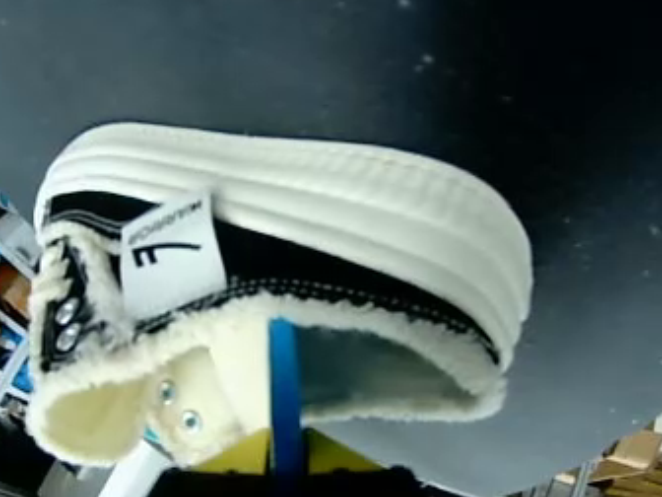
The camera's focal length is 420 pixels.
**Question:** Compute the depth of the shoe @ (282, 251) in camera coordinates.
A) 10.8 centimetres
B) 16.9 centimetres
C) 6.9 centimetres
D) 26.6 centimetres
**Answer:** A

**Question:** Depth estimate for the surface at (107, 64), please.
A) 50.3 centimetres
B) 13.1 centimetres
C) 6.7 centimetres
D) 25.6 centimetres
**Answer:** B

**Question:** The surface at (261, 174) — depth?
A) 20.1 centimetres
B) 12.1 centimetres
**Answer:** B

**Question:** Compute the depth of the surface at (243, 64) in camera coordinates.
A) 17.5 centimetres
B) 11.0 centimetres
**Answer:** B

**Question:** What's the z-distance of the surface at (296, 162) from the camera?
A) 12.0 centimetres
B) 4.2 centimetres
C) 7.1 centimetres
**Answer:** A

**Question:** From this vantage point, how far off is the surface at (316, 184)?
A) 24.2 centimetres
B) 2.5 centimetres
C) 11.3 centimetres
D) 5.3 centimetres
**Answer:** C

